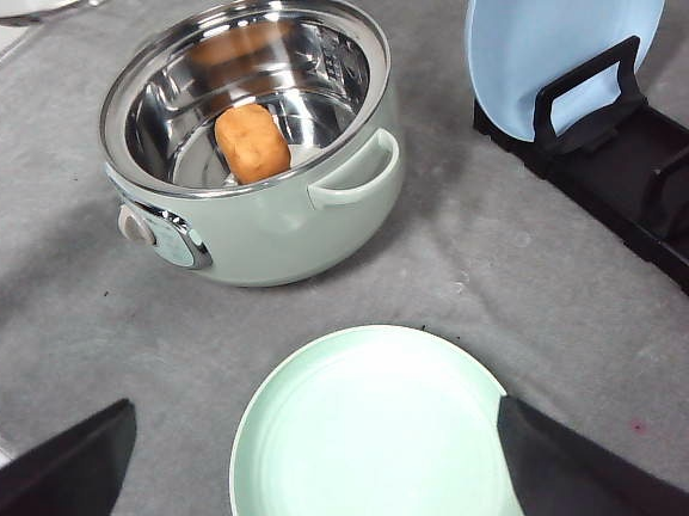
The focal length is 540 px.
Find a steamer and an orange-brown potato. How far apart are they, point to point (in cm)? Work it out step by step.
Steamer: pixel (272, 203), depth ≈ 37.2 cm
Orange-brown potato: pixel (253, 142), depth ≈ 44.4 cm
Difference across the image ≈ 6.4 cm
Depth difference = 44.4 - 37.2 = 7.2 cm
Total distance = sqrt(difference across the image^2 + depth difference^2) = sqrt(6.4^2 + 7.2^2) = 9.6 cm
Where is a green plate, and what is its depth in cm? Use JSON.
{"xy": [379, 454], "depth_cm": 37.7}
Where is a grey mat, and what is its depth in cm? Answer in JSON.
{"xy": [34, 288], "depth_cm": 53.6}
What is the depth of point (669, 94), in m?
0.506
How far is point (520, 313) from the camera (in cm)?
42.0
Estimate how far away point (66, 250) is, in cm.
55.6
